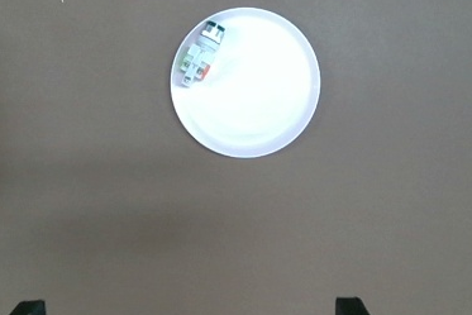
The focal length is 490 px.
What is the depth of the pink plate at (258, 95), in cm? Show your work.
Real size ≈ 18.5 cm
Opposite edges: (244, 8), (244, 157)
Apparent size = 157 - 8 = 149 px
Depth = focal length * real size / apparent size = 490 * 18.5 / 149 = 60.8 cm
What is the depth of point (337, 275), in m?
0.639
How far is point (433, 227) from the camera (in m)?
0.631
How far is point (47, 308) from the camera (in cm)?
65.1
